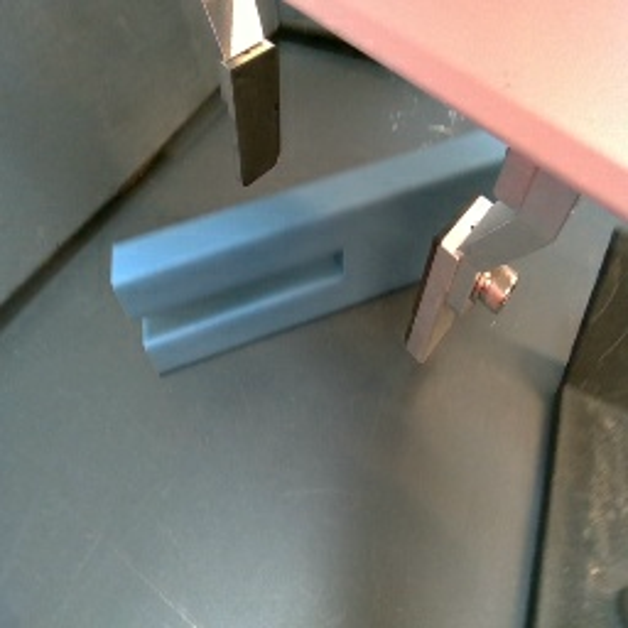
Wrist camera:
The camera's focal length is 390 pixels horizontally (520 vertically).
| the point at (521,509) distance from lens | 11.5 cm. |
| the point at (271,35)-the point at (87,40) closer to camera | The point at (87,40). |
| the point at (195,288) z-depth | 12.8 cm. |
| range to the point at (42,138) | 17.6 cm. |
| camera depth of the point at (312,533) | 11.6 cm. |
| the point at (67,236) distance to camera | 17.9 cm. |
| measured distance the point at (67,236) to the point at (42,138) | 3.5 cm. |
